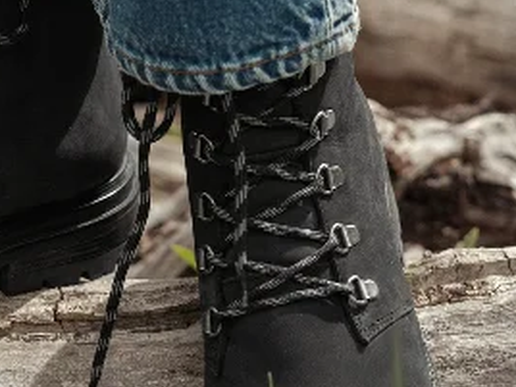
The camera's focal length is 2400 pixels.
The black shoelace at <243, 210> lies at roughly 1060mm from the camera.
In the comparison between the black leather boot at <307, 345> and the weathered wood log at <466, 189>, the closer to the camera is the black leather boot.
